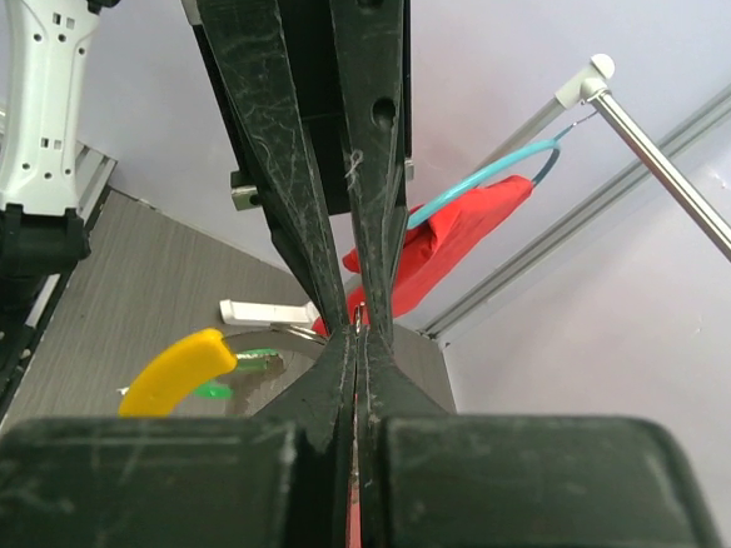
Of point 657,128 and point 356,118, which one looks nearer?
point 356,118

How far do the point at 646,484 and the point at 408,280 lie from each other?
1.668 ft

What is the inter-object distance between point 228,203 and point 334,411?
79.5 cm

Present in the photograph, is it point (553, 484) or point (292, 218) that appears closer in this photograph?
point (553, 484)

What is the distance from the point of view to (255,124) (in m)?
0.15

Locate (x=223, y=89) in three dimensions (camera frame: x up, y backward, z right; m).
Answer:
(0.060, -0.159, -0.046)

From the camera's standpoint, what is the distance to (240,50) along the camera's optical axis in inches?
5.64

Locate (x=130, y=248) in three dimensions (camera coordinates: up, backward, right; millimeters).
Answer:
(36, -696, -334)

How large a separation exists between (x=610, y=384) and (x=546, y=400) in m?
0.11

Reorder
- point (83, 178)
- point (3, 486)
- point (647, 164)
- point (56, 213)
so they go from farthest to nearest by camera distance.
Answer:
1. point (83, 178)
2. point (647, 164)
3. point (56, 213)
4. point (3, 486)

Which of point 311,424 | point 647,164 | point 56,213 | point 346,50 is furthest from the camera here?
point 647,164

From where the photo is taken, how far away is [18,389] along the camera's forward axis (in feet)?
1.61

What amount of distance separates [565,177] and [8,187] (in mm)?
805

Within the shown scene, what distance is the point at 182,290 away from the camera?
70.9 centimetres

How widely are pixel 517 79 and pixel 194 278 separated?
569 mm

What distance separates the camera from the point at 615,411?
29.14 inches

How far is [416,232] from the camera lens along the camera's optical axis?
1.650 feet

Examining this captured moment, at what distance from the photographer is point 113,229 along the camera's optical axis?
2.288 feet

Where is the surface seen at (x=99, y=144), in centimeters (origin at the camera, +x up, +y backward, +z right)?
(19.6, -73.8, -40.2)

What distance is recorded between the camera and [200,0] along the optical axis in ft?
0.44

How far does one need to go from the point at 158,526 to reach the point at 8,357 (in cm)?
59.2

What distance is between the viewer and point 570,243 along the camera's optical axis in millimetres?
930

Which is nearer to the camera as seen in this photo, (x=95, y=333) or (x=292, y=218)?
(x=292, y=218)
